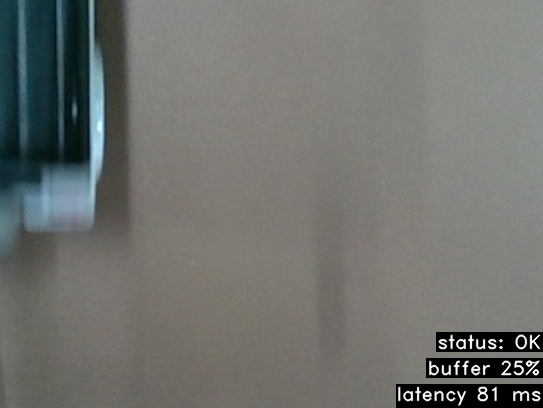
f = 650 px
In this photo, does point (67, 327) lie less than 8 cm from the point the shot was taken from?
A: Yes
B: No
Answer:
B
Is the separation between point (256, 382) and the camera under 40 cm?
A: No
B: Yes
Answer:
B
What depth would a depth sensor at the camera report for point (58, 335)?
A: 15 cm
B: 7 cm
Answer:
A
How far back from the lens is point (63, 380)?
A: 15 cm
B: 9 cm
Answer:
A
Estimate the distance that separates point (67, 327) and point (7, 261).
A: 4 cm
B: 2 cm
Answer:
B
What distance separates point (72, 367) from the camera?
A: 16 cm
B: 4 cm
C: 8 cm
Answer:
A
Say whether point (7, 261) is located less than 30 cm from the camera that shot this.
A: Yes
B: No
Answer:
A
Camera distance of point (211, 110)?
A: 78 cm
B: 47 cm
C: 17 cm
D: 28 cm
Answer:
C
